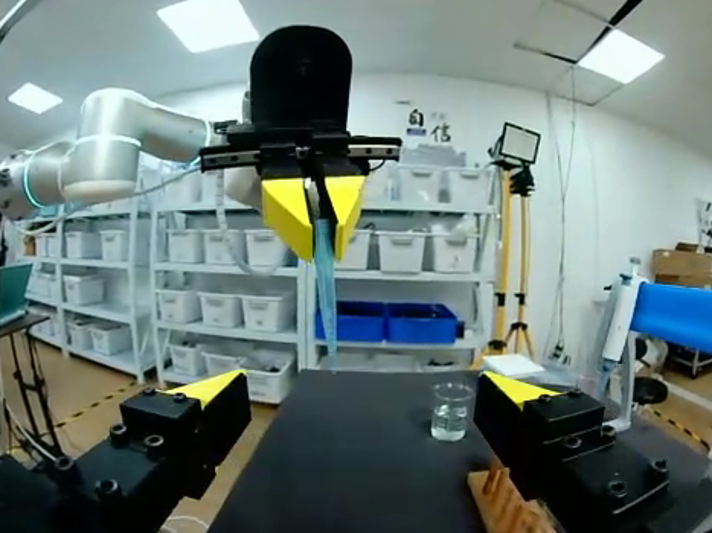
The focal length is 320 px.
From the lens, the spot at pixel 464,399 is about 44 cm away.
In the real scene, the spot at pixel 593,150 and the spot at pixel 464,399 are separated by 307 cm, point to point.
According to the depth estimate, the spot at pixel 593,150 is 228 cm from the camera.
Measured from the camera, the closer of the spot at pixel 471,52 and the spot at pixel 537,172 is the spot at pixel 471,52.
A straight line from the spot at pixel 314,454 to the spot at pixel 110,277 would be 327 cm long.
